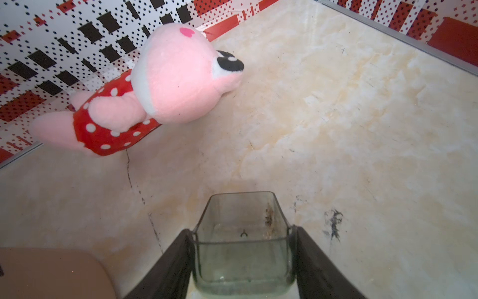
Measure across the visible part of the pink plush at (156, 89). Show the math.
Physical size ≈ 16.9 cm
Edges: (75, 149), (213, 48)
Size in the image = √((213 - 75)² + (149 - 48)²) = 171 px
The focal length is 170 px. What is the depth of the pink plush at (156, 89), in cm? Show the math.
Distance = focal length · physical size / size in the image = 170 · 16.9 / 171 = 16.8 cm
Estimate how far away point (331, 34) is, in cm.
24.0
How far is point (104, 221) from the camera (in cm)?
18.5
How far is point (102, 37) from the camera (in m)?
0.265
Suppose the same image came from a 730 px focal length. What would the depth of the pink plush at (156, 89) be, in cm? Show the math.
Distance = focal length · physical size / size in the image = 730 · 16.9 / 171 = 72.1 cm
